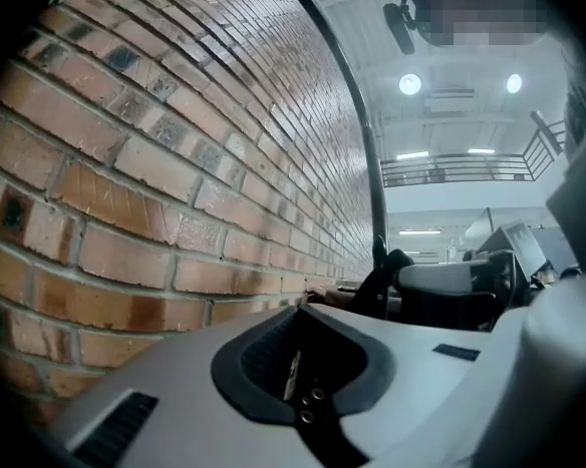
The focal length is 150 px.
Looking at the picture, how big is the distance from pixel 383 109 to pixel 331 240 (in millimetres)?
5157

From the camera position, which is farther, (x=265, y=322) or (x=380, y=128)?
(x=380, y=128)

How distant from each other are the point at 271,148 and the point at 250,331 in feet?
1.25

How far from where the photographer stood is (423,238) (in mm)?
3679

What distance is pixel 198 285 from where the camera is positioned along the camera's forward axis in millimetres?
205

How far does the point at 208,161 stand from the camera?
216mm

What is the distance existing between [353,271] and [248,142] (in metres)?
1.14

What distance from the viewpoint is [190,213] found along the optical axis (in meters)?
0.20

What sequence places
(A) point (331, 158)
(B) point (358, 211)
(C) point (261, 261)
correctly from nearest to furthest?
(C) point (261, 261) < (A) point (331, 158) < (B) point (358, 211)

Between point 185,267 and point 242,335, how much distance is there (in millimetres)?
175

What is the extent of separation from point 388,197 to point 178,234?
4467 mm

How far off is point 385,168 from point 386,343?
4.86 meters

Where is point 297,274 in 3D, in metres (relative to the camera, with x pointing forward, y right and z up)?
(0.439, 0.013, -0.119)

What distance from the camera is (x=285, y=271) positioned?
38.8 cm

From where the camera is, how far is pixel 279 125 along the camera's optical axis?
36.8cm

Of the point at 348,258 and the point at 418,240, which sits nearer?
the point at 348,258

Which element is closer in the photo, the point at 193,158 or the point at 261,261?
the point at 193,158

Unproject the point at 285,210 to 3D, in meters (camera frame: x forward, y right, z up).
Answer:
(0.393, -0.020, 0.061)

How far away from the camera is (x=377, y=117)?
11.565ft

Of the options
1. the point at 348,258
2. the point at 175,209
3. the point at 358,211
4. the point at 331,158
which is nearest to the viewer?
the point at 175,209

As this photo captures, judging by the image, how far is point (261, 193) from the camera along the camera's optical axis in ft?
1.05

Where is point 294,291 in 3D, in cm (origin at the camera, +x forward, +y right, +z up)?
(42.4, 0.4, -16.6)

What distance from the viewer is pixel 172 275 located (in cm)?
17.4
